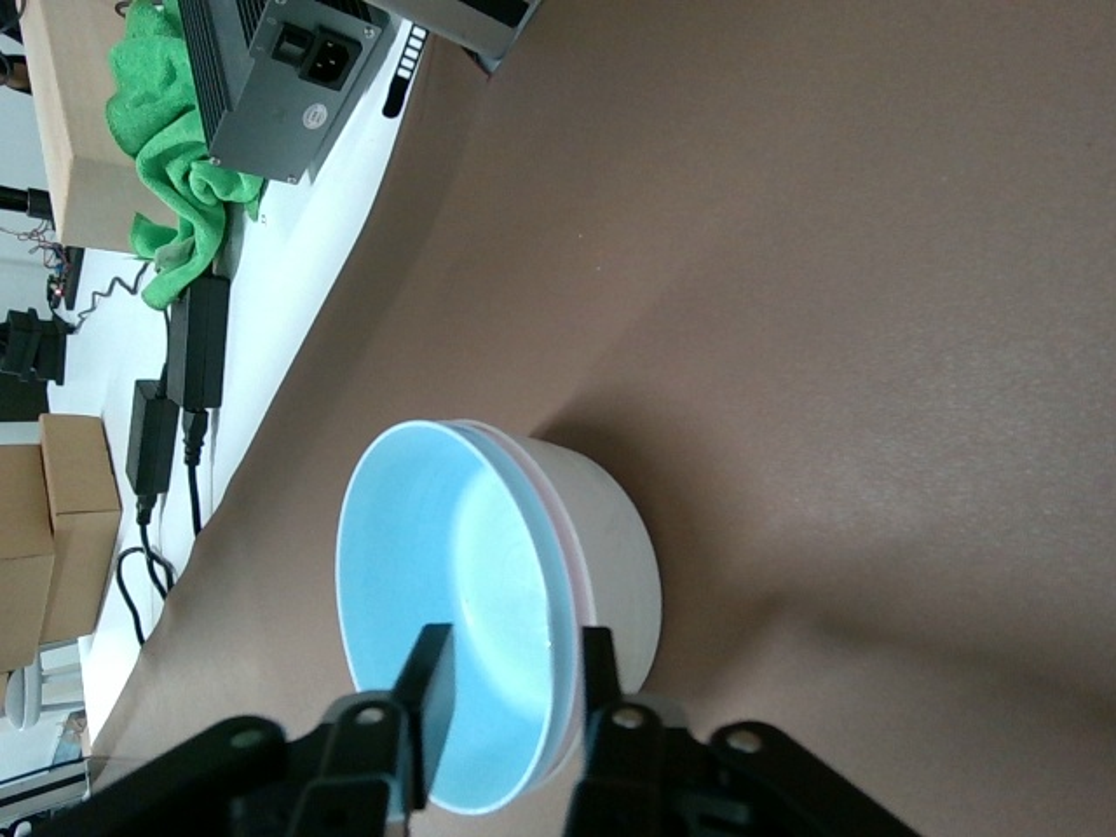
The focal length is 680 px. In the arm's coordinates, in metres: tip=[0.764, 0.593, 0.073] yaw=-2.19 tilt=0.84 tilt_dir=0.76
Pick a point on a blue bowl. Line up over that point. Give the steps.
Blue bowl: pixel (447, 539)
Spot straight below the gripper: (551, 656)
Error right in the image: about -0.095 m
Error up in the image: about 0.017 m
Image right, in the arm's axes = (cos(yaw), sin(yaw)) = (cos(-2.19), sin(-2.19)) = (-0.580, -0.814)
Image up, in the arm's axes = (-sin(yaw), cos(yaw)) = (0.814, -0.580)
Move = error right * image right + error up * image up = -0.095 * (-0.580, -0.814) + 0.017 * (0.814, -0.580) = (0.069, 0.067) m
Target = tip + move = (0.764, 0.593) + (0.069, 0.067) = (0.833, 0.660) m
Distance to move = sqrt(0.069^2 + 0.067^2) = 0.096 m
Lined up to begin with (within 0.02 m)? 0.096 >= 0.02, so no
